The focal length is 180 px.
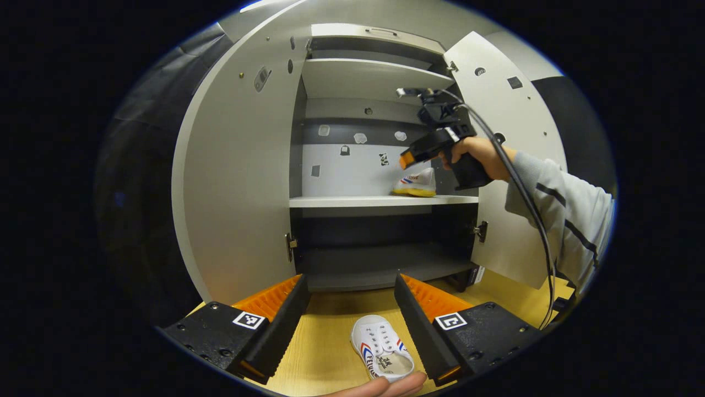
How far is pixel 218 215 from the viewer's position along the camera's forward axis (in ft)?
0.341

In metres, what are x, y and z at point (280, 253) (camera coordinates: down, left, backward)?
(0.094, 0.110, -0.240)

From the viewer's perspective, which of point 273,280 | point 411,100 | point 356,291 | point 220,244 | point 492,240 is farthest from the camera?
point 411,100

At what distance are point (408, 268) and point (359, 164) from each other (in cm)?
39.4

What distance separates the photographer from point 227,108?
0.316 ft

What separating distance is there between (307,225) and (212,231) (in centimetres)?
44.9

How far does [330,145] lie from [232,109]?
47.2 centimetres

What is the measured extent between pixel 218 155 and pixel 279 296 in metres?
0.126

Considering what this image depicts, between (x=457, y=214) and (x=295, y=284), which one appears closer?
(x=295, y=284)

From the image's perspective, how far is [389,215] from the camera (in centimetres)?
56.4

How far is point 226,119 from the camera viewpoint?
0.325 feet

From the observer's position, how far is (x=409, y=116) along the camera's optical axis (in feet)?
1.914

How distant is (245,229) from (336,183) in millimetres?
443

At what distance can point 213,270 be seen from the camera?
0.086m

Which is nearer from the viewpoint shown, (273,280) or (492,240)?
(273,280)

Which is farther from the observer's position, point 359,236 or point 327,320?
point 359,236

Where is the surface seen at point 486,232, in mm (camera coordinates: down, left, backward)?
(87, -308, -312)

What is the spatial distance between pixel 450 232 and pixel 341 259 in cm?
33.2

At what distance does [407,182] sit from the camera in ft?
1.305

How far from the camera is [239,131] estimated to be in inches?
4.90

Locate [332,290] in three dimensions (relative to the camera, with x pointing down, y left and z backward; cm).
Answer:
(19.6, 3.8, -29.1)

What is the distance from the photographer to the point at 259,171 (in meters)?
0.181

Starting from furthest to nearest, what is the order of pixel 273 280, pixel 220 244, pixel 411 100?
pixel 411 100, pixel 273 280, pixel 220 244
